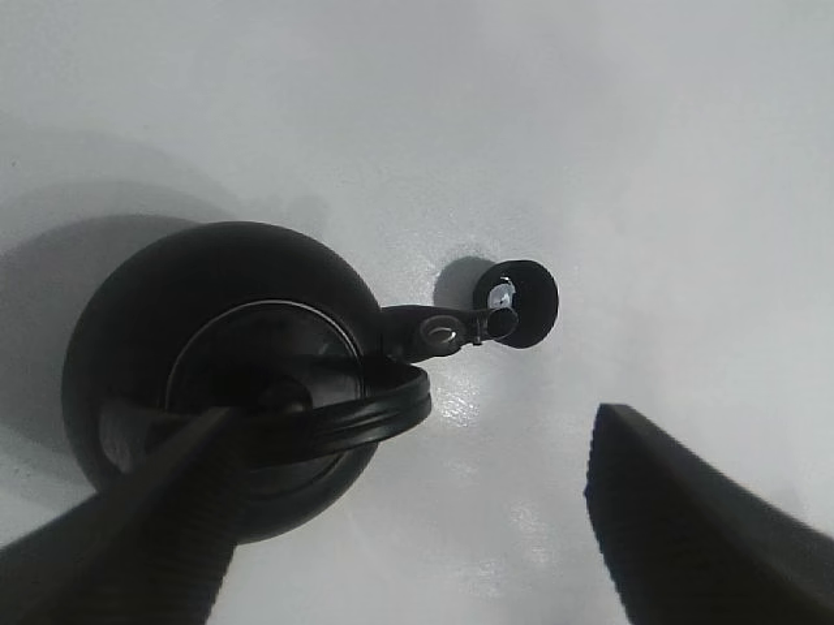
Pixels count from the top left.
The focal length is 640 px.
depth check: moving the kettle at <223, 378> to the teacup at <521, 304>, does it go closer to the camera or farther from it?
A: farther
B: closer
A
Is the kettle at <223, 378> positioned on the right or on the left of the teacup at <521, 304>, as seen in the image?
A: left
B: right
A
